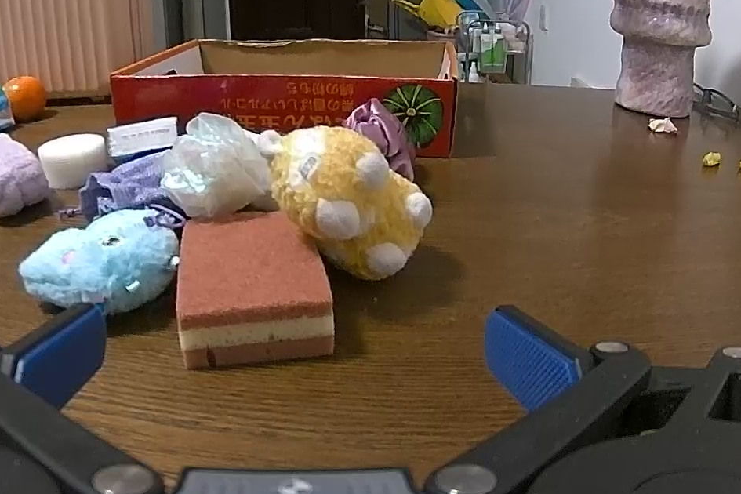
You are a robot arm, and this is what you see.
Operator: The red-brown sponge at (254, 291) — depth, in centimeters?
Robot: 25.7 cm
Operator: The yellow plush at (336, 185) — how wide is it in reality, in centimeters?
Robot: 5.2 cm
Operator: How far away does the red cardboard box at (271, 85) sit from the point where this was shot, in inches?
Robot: 20.0 in
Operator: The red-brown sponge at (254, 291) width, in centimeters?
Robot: 6.8 cm
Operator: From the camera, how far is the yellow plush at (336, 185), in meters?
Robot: 0.265 m
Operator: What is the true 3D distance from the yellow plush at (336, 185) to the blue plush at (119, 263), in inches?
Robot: 4.5 in
